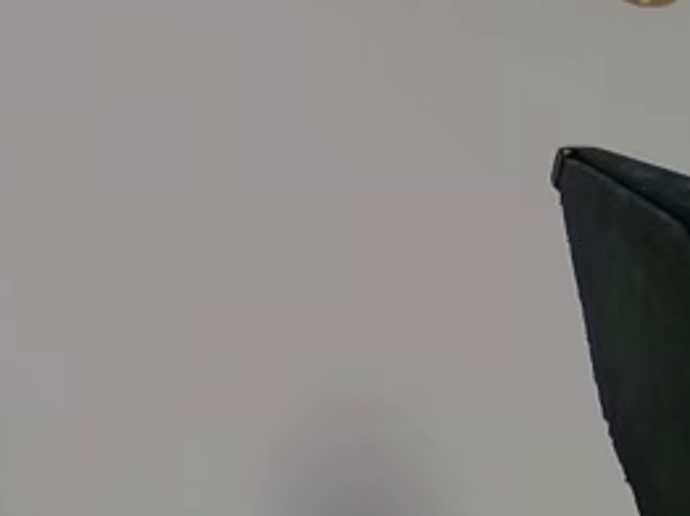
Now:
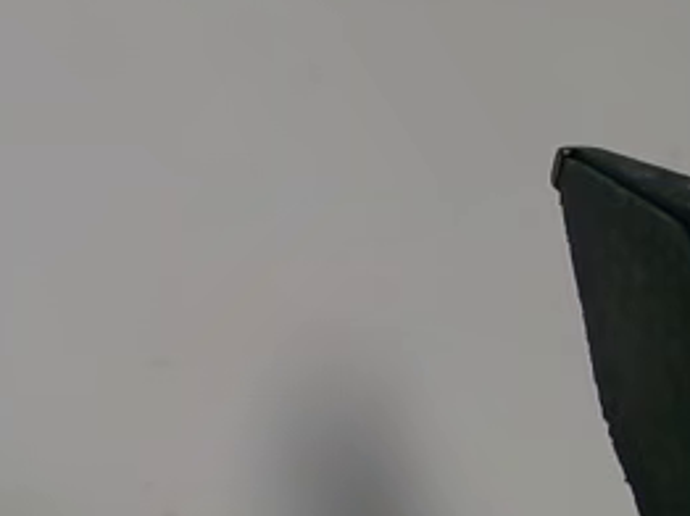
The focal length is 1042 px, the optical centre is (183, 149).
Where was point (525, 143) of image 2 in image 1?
out of view
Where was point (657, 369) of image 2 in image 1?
on the gripper
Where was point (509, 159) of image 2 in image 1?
out of view
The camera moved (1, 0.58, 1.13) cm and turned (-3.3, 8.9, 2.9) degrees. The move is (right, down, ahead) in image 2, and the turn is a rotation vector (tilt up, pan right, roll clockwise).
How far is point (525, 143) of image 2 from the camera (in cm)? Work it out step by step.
In image 1: out of view, so can't triangulate
Depth ~ 22.5 cm
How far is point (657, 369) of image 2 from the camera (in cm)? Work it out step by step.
In image 1: it moves with the camera, so can't triangulate
Depth ~ 9.7 cm
